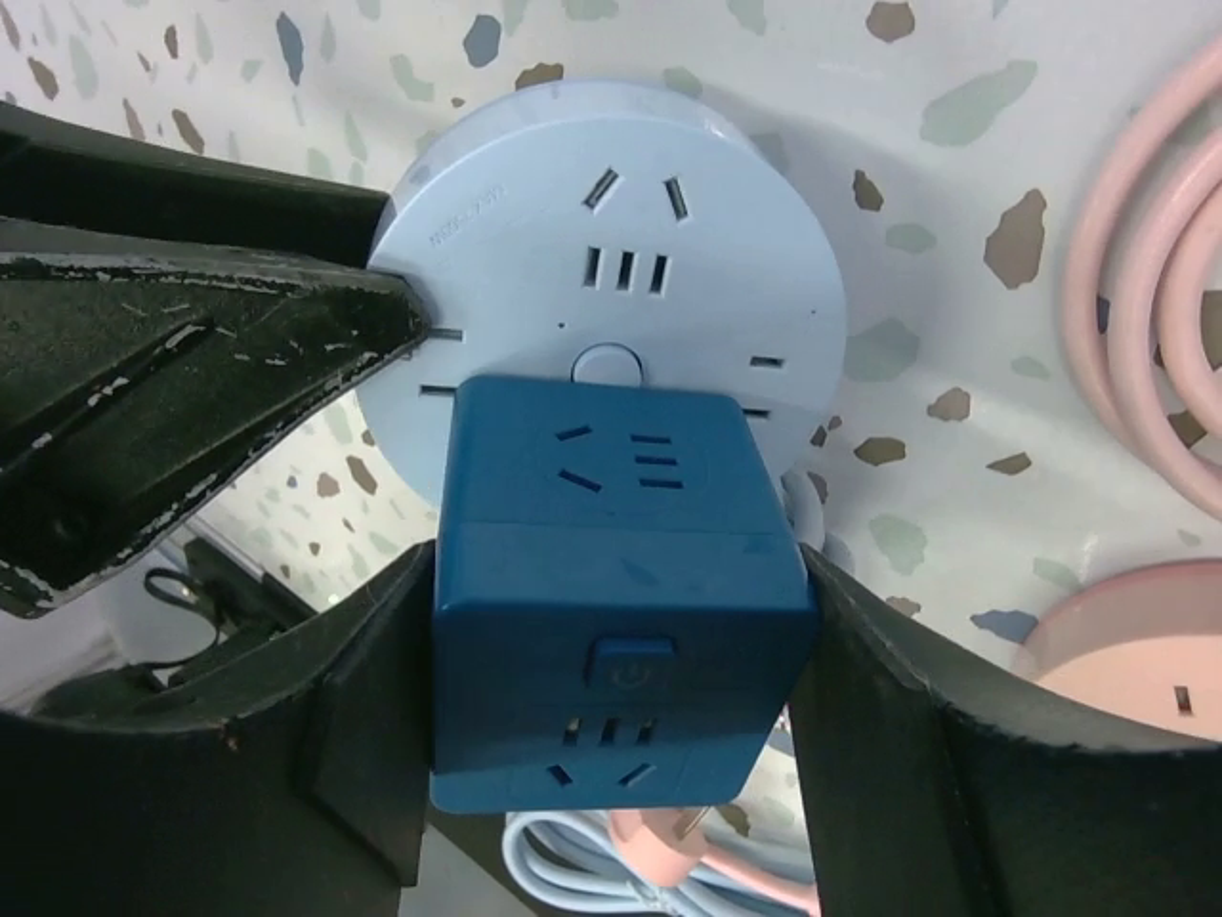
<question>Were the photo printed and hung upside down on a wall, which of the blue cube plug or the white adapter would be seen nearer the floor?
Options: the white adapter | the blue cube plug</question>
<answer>the white adapter</answer>
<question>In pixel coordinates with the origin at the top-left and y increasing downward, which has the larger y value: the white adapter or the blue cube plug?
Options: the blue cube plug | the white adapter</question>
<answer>the blue cube plug</answer>
